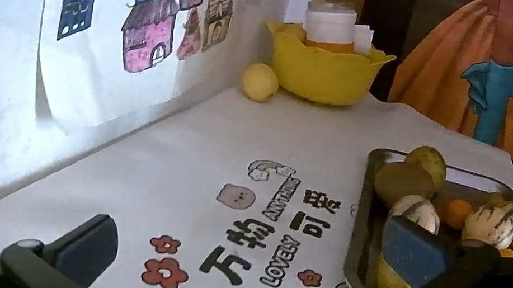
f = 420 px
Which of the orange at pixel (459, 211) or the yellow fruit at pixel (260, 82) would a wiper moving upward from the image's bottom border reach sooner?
The orange.
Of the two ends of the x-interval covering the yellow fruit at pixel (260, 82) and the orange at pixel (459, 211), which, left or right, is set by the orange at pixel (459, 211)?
Right.
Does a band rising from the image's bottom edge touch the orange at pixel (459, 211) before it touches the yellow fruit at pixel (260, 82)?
Yes.
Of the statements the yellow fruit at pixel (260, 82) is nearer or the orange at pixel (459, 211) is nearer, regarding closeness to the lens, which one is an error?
The yellow fruit is nearer.
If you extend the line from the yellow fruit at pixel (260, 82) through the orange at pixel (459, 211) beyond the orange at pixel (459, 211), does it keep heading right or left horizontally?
Right.
